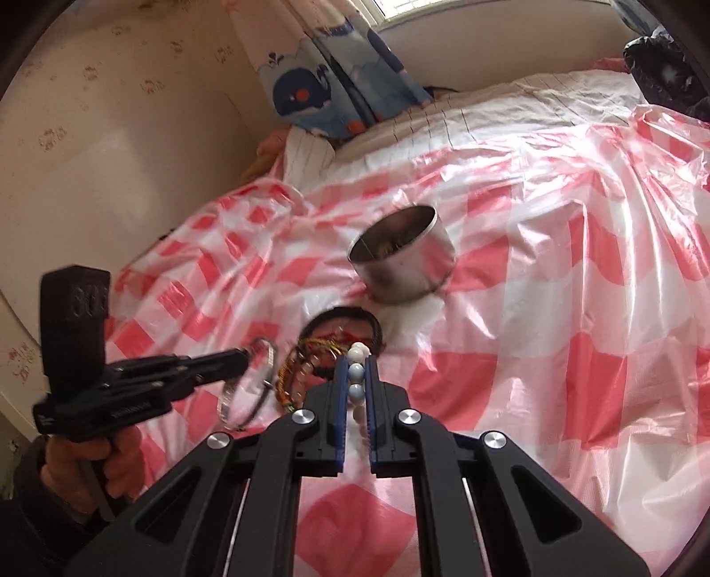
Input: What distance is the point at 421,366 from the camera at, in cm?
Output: 18.1 centimetres from the camera.
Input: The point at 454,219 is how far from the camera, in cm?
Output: Close to 28.9 centimetres.
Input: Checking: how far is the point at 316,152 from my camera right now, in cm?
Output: That's 80.5 centimetres.
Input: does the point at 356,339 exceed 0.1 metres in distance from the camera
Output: yep
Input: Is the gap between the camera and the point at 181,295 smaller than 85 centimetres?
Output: yep
